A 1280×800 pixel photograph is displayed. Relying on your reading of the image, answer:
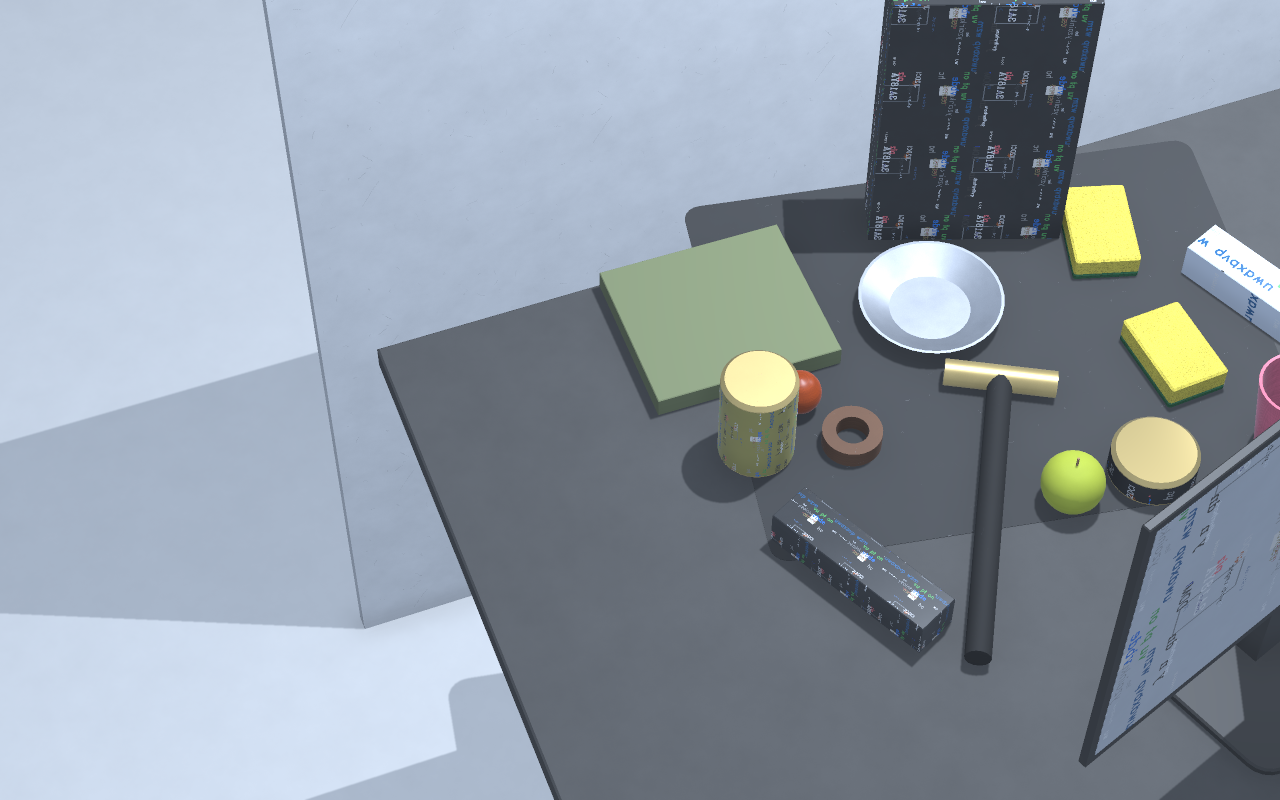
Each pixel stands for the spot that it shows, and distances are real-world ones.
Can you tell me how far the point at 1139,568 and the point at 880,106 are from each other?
74.3 centimetres

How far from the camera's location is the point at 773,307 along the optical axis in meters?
2.573

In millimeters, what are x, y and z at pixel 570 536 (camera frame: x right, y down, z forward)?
(-65, 128, 2434)

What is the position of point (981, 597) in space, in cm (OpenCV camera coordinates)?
(31.1, 18.0, 236.1)

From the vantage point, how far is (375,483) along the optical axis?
3.216 meters

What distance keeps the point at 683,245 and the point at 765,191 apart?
11.7 centimetres

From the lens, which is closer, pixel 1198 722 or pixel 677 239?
pixel 1198 722

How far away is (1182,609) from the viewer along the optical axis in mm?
2049

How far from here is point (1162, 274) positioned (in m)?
2.628

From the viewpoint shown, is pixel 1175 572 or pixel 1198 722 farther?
pixel 1198 722

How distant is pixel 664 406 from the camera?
8.238 feet

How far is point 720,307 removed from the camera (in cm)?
257.3

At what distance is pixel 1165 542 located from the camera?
1.912m

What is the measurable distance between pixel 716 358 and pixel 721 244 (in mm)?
147

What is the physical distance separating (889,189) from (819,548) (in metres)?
0.418

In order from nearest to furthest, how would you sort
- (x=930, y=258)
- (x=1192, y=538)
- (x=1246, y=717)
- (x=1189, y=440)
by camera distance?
(x=1192, y=538) → (x=1246, y=717) → (x=1189, y=440) → (x=930, y=258)

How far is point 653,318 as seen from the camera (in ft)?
8.412
